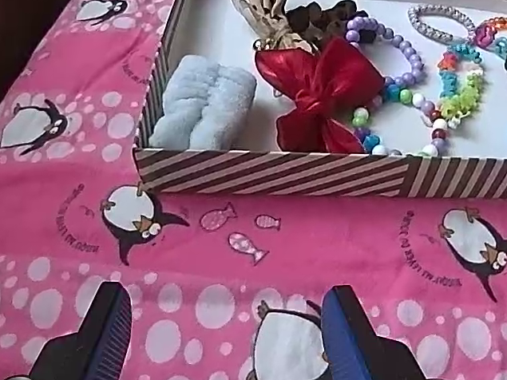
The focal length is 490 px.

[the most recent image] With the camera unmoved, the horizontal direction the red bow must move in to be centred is left.
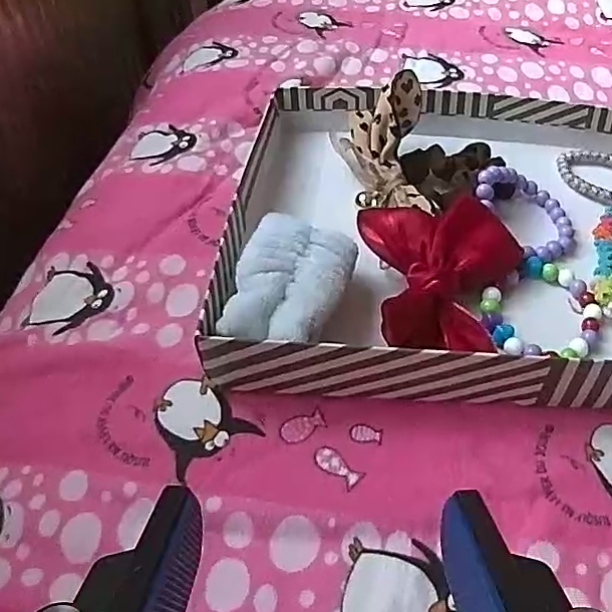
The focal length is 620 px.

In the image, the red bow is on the right.
